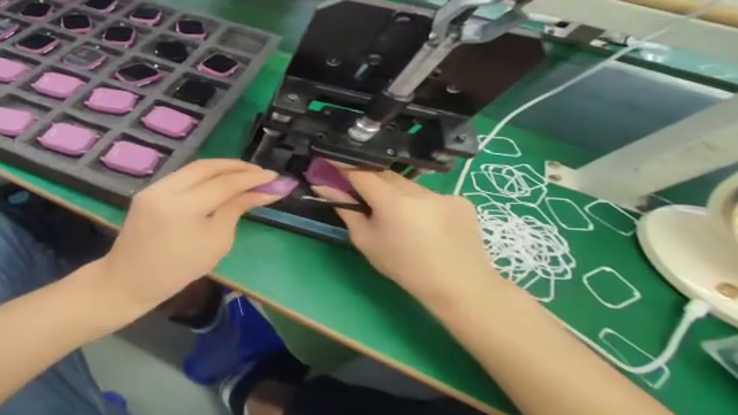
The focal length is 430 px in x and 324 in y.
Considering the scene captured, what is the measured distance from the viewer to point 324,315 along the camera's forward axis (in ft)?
1.330

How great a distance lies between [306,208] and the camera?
16.73 inches

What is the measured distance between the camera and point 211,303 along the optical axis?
835 mm

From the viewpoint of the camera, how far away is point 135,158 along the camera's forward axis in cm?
34.9

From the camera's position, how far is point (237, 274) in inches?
15.18

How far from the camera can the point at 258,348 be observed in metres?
0.712

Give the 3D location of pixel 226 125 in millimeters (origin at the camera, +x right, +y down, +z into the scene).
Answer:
(-139, -105, 432)

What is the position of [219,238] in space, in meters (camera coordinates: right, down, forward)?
(-0.100, 0.033, 0.306)

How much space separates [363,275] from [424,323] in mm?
61

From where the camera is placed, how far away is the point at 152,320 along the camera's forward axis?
0.811m

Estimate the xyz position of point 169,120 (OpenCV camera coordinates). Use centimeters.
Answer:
(-18.5, -10.3, 38.5)

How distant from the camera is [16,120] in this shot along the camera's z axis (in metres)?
0.313

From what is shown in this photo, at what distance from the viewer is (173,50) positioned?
43.9 centimetres
